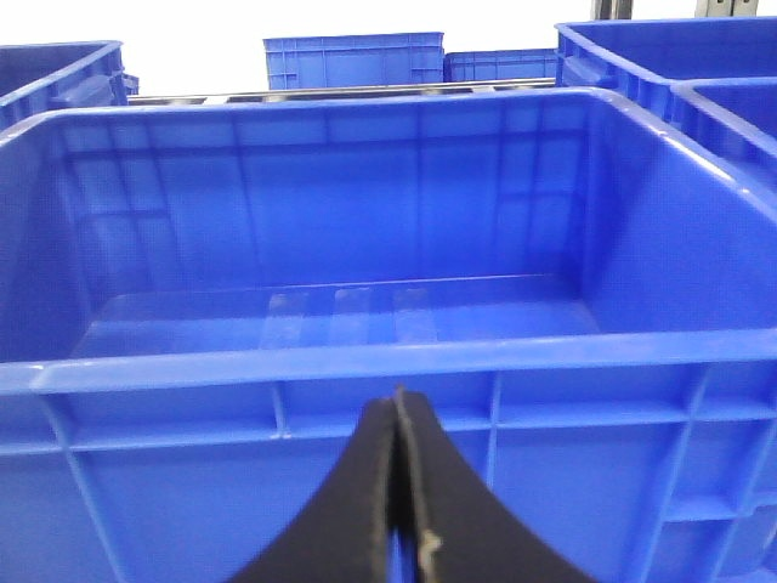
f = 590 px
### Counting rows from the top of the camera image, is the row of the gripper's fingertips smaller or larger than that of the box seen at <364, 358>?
larger

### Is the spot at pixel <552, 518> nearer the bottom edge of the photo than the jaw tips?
yes

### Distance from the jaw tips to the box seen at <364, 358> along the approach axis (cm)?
6cm

